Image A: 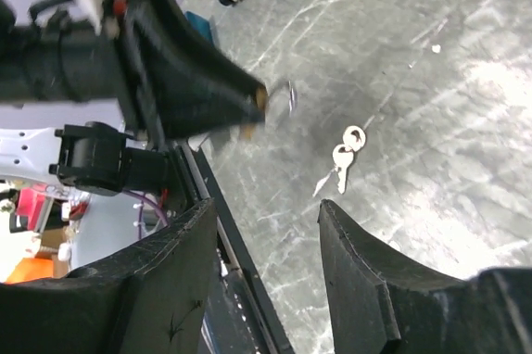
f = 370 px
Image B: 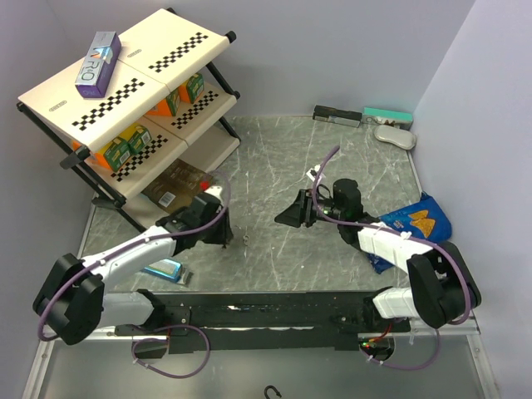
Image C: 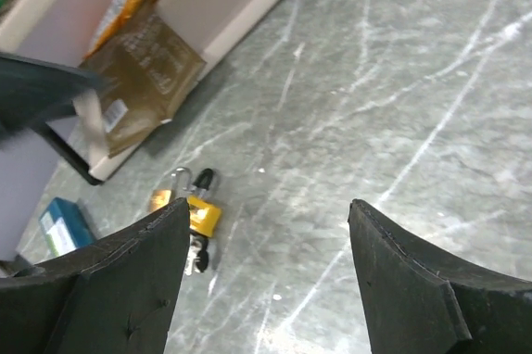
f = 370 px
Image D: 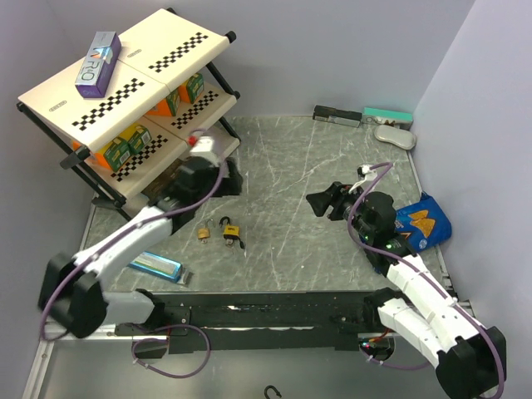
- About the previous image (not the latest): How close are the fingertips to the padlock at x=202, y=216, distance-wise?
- 286mm
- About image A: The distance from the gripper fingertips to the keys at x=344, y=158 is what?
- 162mm
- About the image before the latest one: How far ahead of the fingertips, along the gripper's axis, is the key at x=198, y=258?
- 95mm
